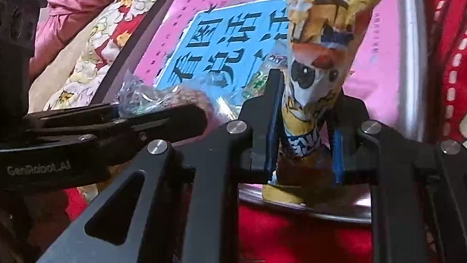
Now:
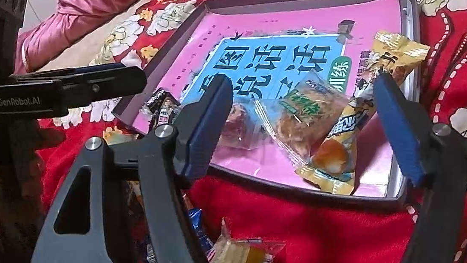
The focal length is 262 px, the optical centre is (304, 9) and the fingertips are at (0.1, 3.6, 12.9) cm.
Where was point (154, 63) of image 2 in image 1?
[128, 50]
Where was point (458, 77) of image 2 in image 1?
out of view
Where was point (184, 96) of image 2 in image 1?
[157, 83]
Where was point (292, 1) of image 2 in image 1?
out of view
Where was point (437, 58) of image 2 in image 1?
[446, 10]
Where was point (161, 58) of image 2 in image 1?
[134, 43]
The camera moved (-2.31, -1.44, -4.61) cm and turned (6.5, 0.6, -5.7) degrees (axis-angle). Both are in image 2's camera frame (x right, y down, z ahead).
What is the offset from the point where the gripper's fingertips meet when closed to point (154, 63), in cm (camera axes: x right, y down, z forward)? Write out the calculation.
In image 1: (128, 50)
Lens distortion: too large to triangulate
Depth ≈ 29.4 cm
Right of the camera ≈ -19.5 cm
Down from the camera ≈ 7.0 cm
Offset = (right, down, depth) - fingertips = (-19.5, 7.0, 29.4) - (0.1, 3.6, 12.9) = (-19.6, 3.4, 16.5) cm
Between the fingers? no
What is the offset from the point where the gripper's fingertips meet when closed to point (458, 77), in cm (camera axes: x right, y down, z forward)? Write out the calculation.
In image 1: out of view, so can't triangulate
Depth ≈ 16.3 cm
Right of the camera ≈ 11.2 cm
Down from the camera ≈ 5.0 cm
Offset = (right, down, depth) - fingertips = (11.2, 5.0, 16.3) - (0.1, 3.6, 12.9) = (11.1, 1.4, 3.4) cm
Between the fingers? no
